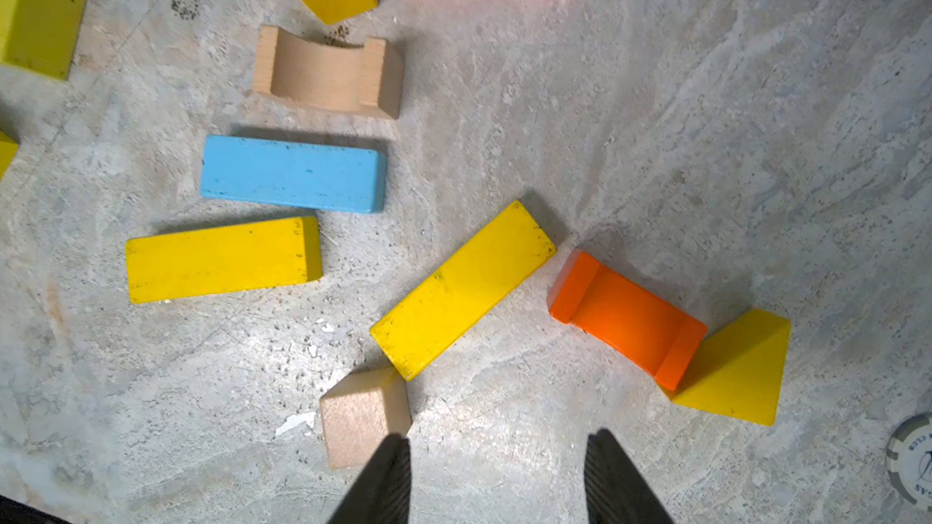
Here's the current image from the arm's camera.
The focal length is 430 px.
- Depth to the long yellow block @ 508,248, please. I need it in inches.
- 7.8 in or so.
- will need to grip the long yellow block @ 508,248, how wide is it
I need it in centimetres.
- Close to 2.9 cm.
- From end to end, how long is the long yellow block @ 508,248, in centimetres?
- 9.0 cm, roughly.
